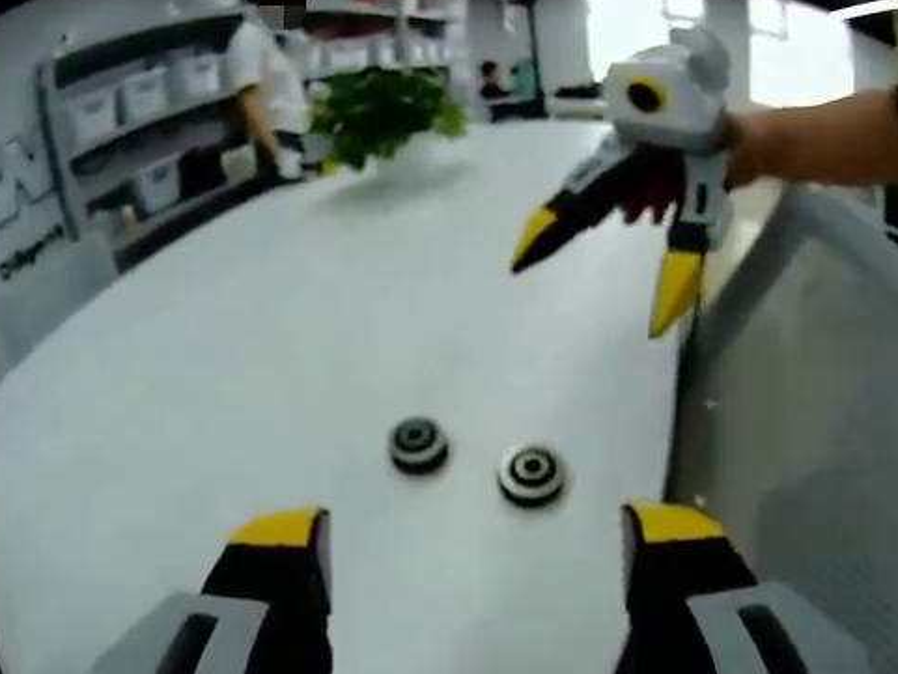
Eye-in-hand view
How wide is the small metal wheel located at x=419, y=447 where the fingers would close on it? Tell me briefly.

roughly 4 cm

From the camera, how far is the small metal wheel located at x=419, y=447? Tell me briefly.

Roughly 26 cm.

